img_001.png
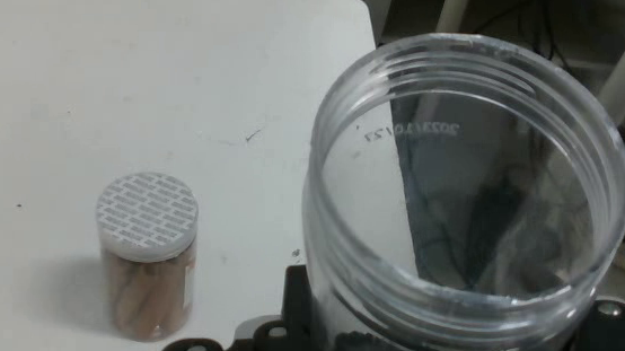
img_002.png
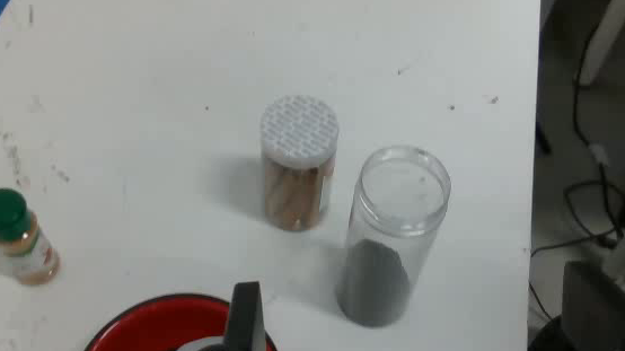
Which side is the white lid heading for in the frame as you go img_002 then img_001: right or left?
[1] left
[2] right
[1]
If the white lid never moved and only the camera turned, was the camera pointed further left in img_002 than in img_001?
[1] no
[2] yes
[2]
